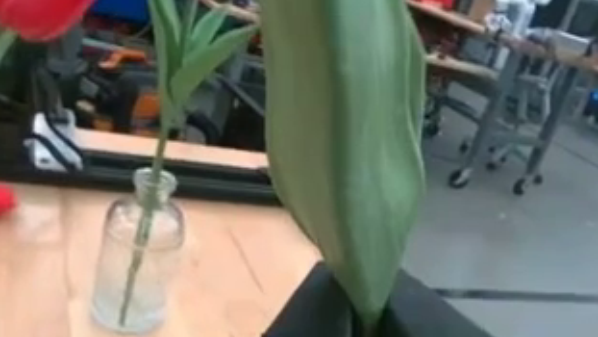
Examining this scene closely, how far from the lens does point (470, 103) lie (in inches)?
173.58

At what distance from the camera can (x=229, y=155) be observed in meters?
0.922

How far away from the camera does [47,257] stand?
1.858 ft

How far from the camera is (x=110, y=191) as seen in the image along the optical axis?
28.14 inches

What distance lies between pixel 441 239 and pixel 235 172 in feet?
8.054

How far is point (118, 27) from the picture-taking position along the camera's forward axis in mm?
3765

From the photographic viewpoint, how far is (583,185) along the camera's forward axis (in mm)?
4782

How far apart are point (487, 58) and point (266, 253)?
346.8cm

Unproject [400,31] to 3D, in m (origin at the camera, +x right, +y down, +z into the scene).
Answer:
(0.013, -0.018, 0.082)

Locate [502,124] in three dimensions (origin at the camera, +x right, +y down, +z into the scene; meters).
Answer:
(1.366, -0.295, 4.157)

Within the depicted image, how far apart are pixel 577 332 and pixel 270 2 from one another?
2890 mm

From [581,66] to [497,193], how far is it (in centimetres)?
94.2

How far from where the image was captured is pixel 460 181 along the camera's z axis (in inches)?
158.88

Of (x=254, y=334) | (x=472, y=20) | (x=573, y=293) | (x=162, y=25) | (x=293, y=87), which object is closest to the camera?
(x=293, y=87)

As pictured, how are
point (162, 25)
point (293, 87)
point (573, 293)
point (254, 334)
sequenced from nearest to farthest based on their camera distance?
point (293, 87) → point (162, 25) → point (254, 334) → point (573, 293)

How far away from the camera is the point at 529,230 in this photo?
3.583 metres

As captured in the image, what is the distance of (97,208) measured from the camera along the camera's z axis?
674 mm

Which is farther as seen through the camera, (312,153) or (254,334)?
(254,334)

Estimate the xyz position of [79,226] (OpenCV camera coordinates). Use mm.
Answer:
(-223, 59, 631)

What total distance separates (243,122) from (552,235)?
2089mm

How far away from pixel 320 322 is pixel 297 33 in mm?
37

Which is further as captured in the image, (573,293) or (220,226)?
(573,293)

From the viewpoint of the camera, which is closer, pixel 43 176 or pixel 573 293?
pixel 43 176
